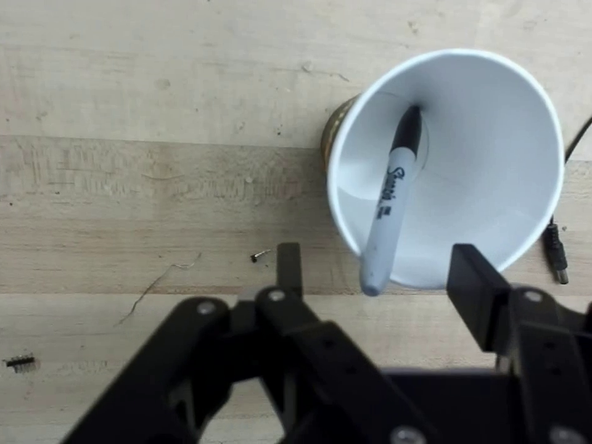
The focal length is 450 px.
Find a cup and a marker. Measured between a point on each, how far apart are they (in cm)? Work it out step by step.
Cup: pixel (505, 155), depth ~ 18.9 cm
Marker: pixel (391, 197), depth ~ 18.2 cm
Gap in the image plane ~ 5.3 cm
Depth gap = 18.9 - 18.2 = 0.7 cm
Straight-line distance = sqrt(gap in the image plane**2 + depth gap**2) = sqrt(5.3**2 + 0.7**2) = 5.3 cm
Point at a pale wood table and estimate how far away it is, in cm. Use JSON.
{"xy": [84, 240], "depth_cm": 26.4}
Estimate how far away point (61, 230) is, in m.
0.261
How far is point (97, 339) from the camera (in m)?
0.282
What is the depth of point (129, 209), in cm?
26.2
